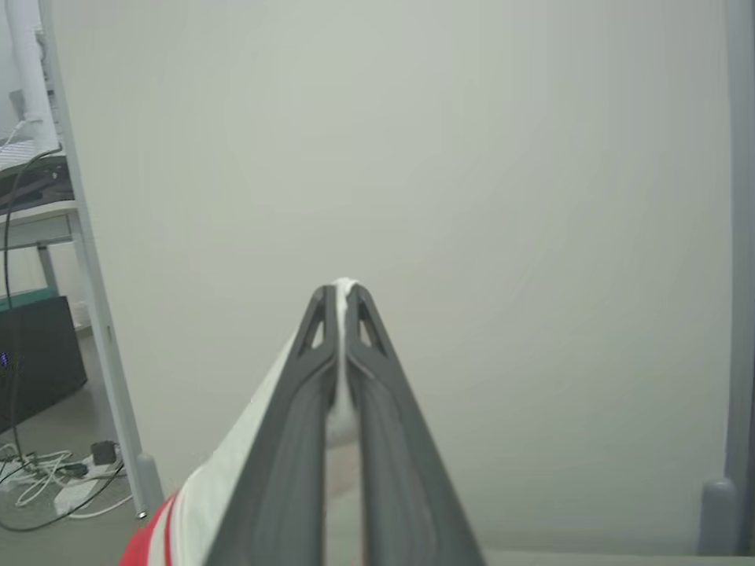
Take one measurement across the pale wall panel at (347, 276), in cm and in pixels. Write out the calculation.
Physical size ~ 95.1 cm
Edges: (104, 276), (730, 276)
Size in pixels = 730 - 104 = 626 px
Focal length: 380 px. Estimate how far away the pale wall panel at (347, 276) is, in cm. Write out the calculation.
Distance from the camera = focal length * physical size / size in pixels = 380 * 95.1 / 626 = 57.7 cm
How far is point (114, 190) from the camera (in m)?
0.644
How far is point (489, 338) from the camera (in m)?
0.547
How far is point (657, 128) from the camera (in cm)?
45.0
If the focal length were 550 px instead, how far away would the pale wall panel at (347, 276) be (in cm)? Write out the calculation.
Distance from the camera = focal length * physical size / size in pixels = 550 * 95.1 / 626 = 83.6 cm
